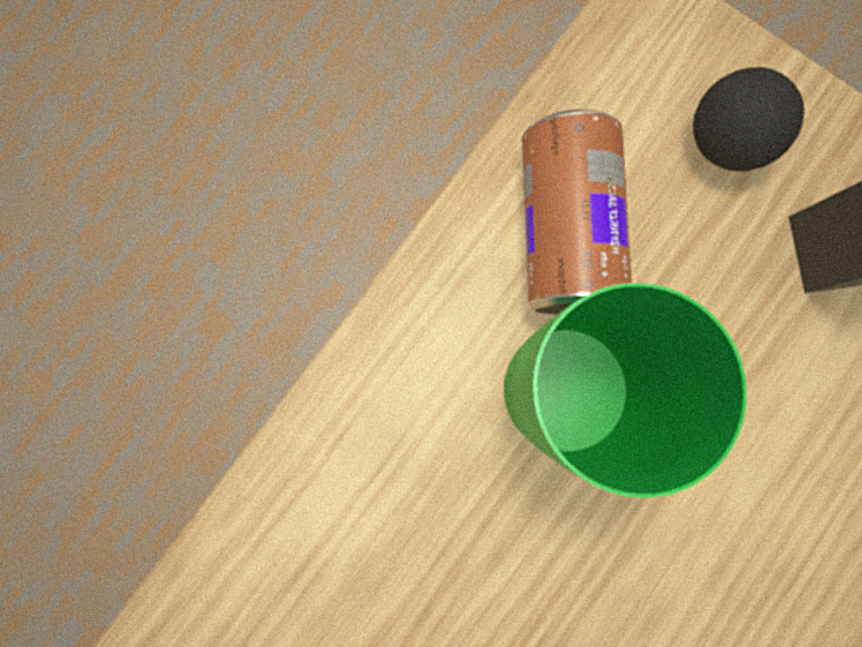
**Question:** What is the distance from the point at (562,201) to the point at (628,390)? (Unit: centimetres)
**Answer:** 13.8

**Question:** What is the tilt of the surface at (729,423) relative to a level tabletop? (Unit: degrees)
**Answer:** 90

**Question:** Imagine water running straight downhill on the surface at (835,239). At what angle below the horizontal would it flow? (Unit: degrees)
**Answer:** 90

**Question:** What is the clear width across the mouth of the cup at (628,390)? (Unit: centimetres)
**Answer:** 9.2

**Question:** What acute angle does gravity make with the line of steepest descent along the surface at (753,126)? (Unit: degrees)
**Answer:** 54

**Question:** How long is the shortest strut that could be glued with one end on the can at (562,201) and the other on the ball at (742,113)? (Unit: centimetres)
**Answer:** 5.3

